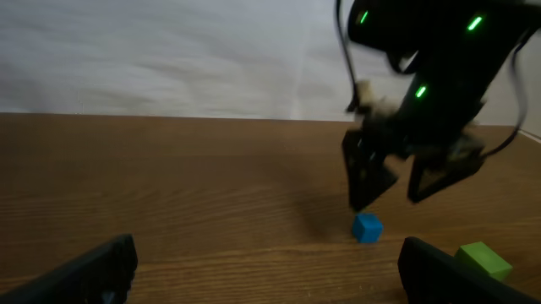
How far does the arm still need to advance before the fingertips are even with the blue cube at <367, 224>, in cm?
20.8
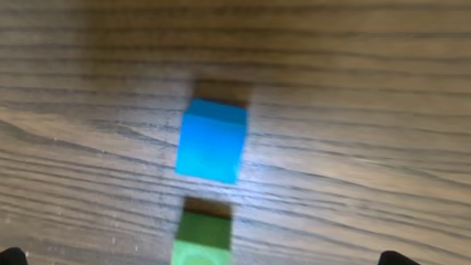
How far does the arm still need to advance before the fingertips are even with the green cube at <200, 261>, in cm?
4.6
